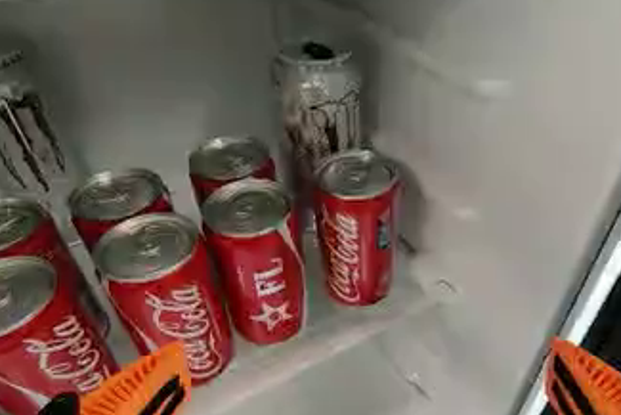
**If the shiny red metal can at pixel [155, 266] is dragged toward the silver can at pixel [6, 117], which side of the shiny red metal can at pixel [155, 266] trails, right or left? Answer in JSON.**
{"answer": "right"}

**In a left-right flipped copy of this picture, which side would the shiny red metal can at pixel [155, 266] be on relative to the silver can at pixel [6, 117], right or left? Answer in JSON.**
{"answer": "left"}

